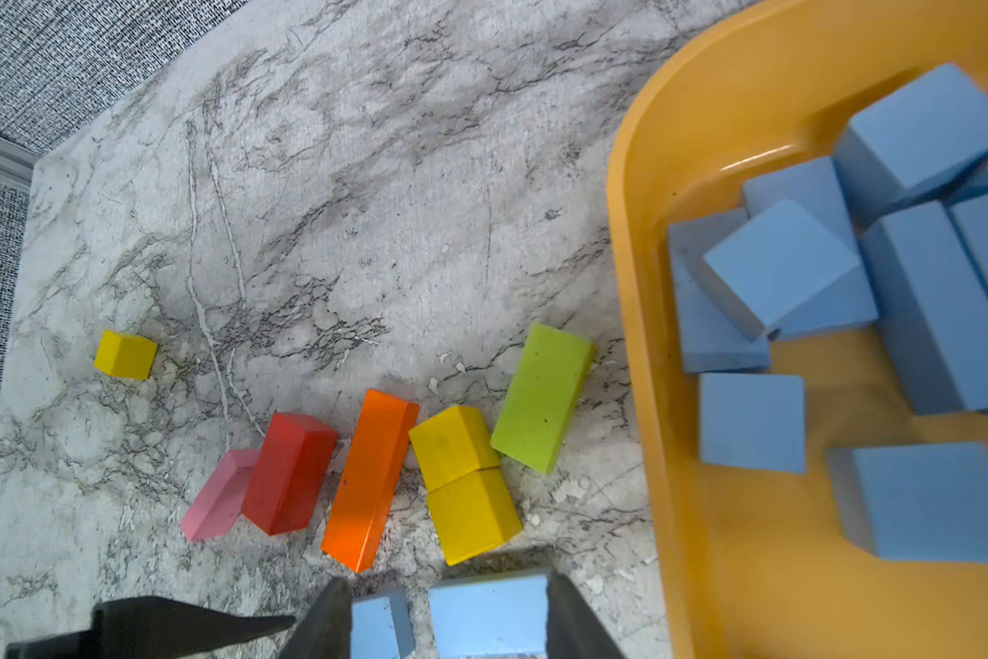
Relative to the small yellow cube at (x=126, y=351), the blue brick at (x=751, y=407) in camera depth is closer.
The blue block at (x=921, y=500) is placed, relative to the small yellow cube at (x=126, y=351), to the right in this shot.
toward the small yellow cube at (x=126, y=351), the camera-relative depth direction for the yellow tub at (x=840, y=652): farther
Along the camera's depth axis, the small yellow cube at (x=126, y=351) relative to the blue block at (x=921, y=500) is farther.
Which way the small yellow cube at (x=126, y=351) moves to reach the yellow tub at (x=840, y=652), left or right in the image: right.
Since the small yellow cube at (x=126, y=351) won't move, the blue brick at (x=751, y=407) must go to the left in the image to meet it.
